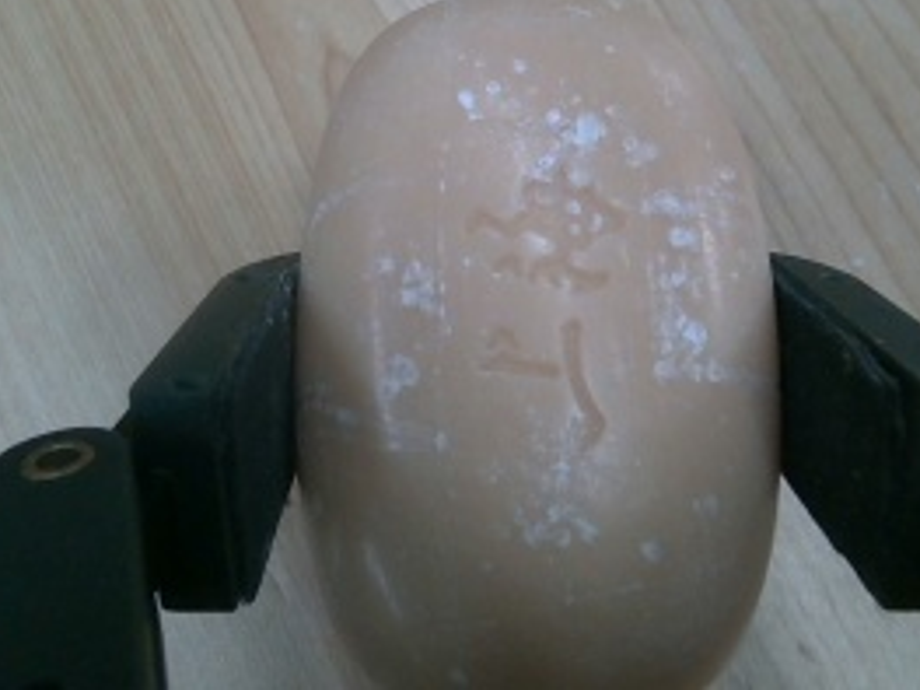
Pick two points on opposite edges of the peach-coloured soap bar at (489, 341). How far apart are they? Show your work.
Physical size ≈ 4.8 cm
Endpoints: (302, 341), (774, 341)
Size in pixels = 774 − 302 = 472 px
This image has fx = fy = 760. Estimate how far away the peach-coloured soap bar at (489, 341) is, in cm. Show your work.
Depth = focal length × physical size ÷ size in pixels = 760 × 4.8 ÷ 472 = 7.7 cm
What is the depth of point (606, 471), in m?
0.068
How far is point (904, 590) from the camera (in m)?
0.068
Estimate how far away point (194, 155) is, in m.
0.138
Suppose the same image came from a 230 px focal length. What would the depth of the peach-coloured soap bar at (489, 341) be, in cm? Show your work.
Depth = focal length × physical size ÷ size in pixels = 230 × 4.8 ÷ 472 = 2.3 cm
